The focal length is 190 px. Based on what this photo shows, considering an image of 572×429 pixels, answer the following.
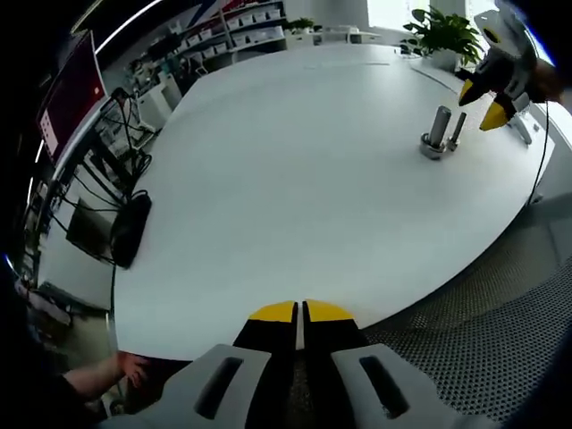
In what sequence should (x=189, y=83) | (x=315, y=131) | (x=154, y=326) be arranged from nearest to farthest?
(x=154, y=326)
(x=315, y=131)
(x=189, y=83)

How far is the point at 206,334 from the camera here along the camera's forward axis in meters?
0.127

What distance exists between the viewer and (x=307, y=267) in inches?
5.81

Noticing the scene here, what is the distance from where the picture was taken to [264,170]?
0.213 m

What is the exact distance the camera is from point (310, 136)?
0.767ft

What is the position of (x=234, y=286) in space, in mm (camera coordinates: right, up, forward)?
(-52, -59, 148)

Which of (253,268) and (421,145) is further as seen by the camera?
(421,145)

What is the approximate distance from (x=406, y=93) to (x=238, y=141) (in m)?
0.362

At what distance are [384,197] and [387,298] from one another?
9.4 centimetres

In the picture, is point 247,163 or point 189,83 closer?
point 247,163

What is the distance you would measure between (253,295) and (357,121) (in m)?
0.258

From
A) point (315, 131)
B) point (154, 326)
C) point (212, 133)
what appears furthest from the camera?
point (212, 133)

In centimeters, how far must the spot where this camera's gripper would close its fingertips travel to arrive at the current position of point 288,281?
2.0

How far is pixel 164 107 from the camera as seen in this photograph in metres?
2.134

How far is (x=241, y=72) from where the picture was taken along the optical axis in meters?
0.547

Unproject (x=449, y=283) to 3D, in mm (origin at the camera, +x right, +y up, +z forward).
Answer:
(133, -57, 116)

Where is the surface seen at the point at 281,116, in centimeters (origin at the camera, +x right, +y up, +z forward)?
(-2.4, 16.4, 27.6)

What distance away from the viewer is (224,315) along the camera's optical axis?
0.444 ft

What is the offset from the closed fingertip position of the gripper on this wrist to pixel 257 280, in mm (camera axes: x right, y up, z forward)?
(-29, -1, 24)

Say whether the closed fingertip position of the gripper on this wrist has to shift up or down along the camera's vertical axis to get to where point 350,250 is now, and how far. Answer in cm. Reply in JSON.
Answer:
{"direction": "up", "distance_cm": 2.3}

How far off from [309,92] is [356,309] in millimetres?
374

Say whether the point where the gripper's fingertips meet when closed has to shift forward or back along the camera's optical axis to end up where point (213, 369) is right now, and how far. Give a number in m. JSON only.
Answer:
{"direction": "back", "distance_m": 0.079}

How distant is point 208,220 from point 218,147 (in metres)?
0.132

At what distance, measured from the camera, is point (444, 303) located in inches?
4.28

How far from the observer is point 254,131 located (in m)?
0.263

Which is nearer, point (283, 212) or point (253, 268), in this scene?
point (253, 268)

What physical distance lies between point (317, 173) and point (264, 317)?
0.152 meters
